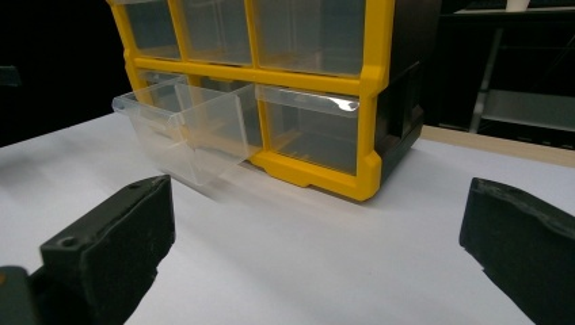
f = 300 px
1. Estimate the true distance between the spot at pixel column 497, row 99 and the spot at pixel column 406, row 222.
I get 1594 mm.
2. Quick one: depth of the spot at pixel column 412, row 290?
It's 201 mm away.
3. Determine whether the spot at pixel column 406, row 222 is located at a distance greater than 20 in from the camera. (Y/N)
N
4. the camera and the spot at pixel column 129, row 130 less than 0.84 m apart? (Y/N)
Y
